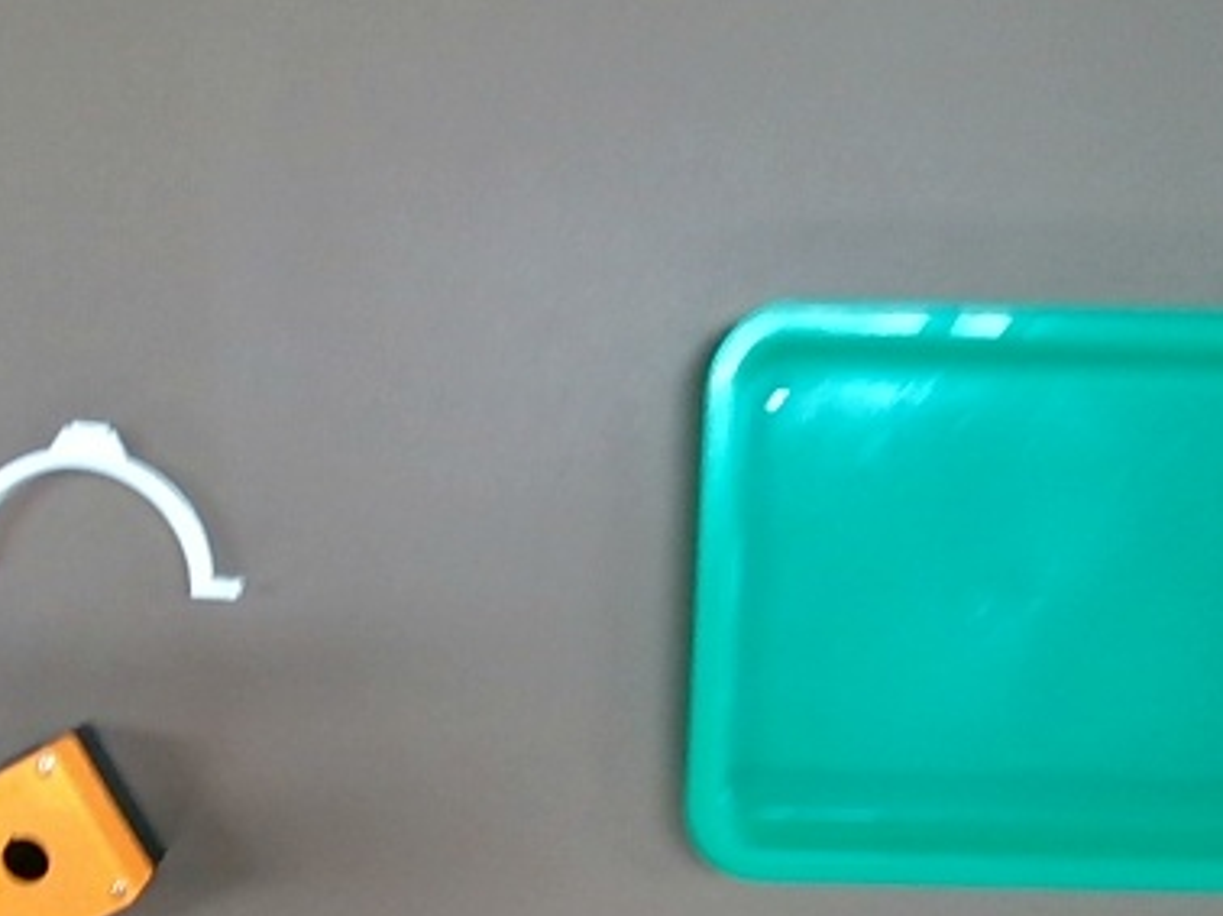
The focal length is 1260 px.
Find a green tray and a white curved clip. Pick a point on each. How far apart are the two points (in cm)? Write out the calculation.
Green tray: at (1062, 603), depth ≈ 58.7 cm
White curved clip: at (85, 445), depth ≈ 57.5 cm
Gap across the image ≈ 46.2 cm
Depth gap = 58.7 - 57.5 = 1.2 cm
Distance = sqrt(gap across the image^2 + depth gap^2) = sqrt(46.2^2 + 1.2^2) = 46.2 cm
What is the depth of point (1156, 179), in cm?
56.0
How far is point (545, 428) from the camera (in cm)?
58.2
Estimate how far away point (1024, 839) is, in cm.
58.9
